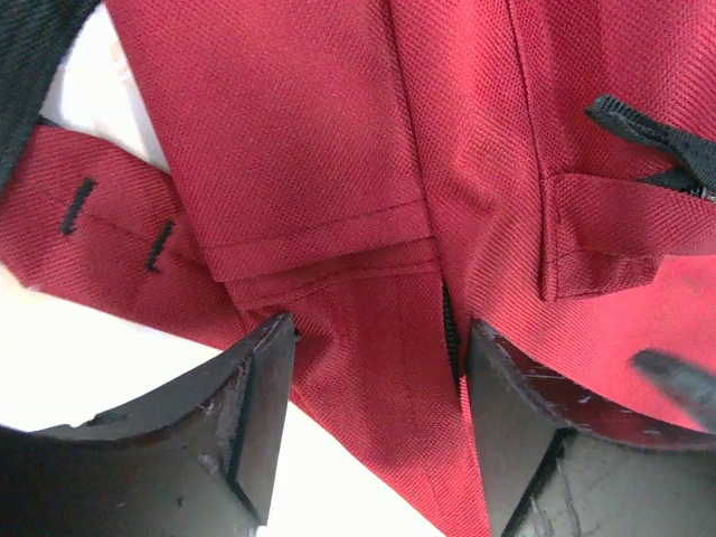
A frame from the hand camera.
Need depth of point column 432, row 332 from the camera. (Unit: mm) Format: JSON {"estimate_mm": 136}
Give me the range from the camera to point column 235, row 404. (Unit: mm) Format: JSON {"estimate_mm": 91}
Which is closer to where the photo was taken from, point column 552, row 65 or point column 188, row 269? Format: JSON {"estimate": "point column 552, row 65"}
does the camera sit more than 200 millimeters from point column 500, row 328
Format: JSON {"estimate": false}
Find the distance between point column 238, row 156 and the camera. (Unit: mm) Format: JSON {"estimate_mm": 120}
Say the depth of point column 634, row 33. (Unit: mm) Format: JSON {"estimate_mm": 105}
